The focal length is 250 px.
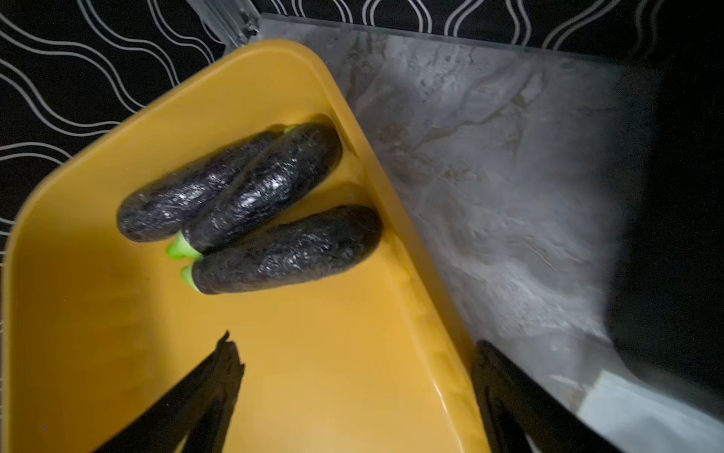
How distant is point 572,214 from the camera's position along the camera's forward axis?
0.160m

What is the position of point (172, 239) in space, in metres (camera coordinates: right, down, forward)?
(-0.156, 0.020, 0.215)

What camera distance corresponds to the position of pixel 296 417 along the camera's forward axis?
0.170 meters

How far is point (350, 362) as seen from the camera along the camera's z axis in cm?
16.9

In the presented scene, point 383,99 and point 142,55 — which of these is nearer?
point 383,99

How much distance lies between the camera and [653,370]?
11.8 cm

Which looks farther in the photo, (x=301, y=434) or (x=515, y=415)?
(x=301, y=434)

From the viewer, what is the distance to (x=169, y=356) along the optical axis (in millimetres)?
197

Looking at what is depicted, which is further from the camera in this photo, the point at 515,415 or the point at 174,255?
the point at 174,255

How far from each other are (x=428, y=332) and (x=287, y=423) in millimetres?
112

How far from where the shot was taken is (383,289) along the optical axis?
6.83 inches

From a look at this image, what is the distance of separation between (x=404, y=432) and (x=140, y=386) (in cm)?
18.9

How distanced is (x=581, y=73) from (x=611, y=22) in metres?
0.038

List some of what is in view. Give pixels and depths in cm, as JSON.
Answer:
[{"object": "tray", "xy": [117, 314], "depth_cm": 19.5}]

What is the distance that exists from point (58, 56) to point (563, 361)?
1.314 ft

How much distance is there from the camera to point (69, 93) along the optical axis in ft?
0.668

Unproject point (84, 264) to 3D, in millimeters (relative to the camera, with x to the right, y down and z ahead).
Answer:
(-204, 35, 190)

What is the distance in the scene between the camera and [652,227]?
0.481 feet
